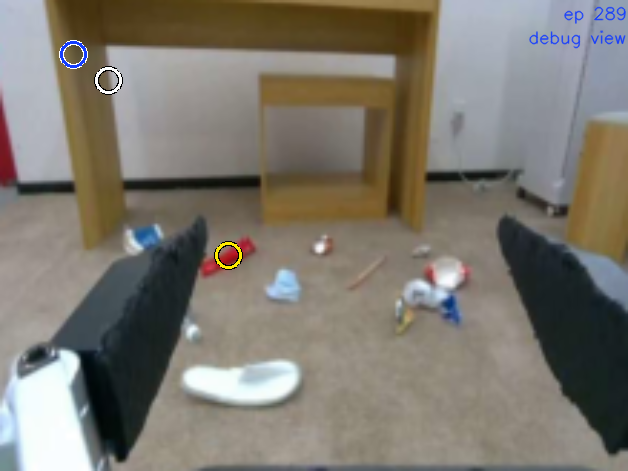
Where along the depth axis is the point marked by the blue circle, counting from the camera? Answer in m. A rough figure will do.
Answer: 1.2m
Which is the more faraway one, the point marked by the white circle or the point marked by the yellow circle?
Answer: The point marked by the white circle
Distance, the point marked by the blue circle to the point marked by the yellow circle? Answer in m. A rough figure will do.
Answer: 0.8m
